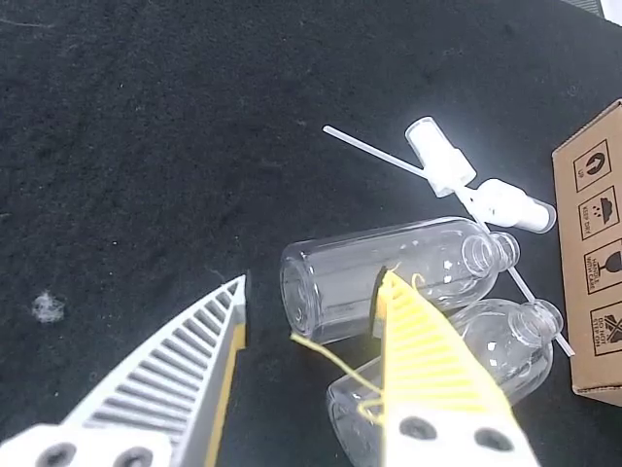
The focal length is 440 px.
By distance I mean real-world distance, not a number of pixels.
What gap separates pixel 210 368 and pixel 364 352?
4.54 inches

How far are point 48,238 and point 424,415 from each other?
0.541 feet

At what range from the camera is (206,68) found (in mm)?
243

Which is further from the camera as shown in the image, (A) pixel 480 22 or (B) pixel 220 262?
(A) pixel 480 22

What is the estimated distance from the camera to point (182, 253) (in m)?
0.194

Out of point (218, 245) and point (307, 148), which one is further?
point (307, 148)

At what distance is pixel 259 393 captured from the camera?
0.585 feet

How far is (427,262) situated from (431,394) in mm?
97

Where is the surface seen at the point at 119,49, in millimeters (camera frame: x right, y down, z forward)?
(-95, -93, 233)

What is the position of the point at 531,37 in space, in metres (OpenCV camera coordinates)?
(0.177, -0.144, 0.339)

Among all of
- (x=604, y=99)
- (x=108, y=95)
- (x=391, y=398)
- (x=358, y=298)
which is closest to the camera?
(x=391, y=398)

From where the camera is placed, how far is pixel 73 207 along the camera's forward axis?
191 millimetres

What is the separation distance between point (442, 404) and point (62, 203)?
0.171 m

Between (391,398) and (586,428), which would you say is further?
(586,428)

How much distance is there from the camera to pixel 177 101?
0.749 ft

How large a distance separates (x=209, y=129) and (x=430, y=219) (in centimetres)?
12.6

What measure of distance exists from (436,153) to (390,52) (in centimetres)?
9.0

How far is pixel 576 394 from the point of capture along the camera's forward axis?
21.6 centimetres

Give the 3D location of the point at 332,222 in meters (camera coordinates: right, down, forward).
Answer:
(0.017, -0.002, 0.222)

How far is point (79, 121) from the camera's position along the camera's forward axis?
20.9 cm

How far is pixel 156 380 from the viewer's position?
0.091m

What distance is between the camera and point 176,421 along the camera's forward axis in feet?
0.270

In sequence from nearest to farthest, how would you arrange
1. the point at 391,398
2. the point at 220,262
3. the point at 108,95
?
the point at 391,398
the point at 220,262
the point at 108,95
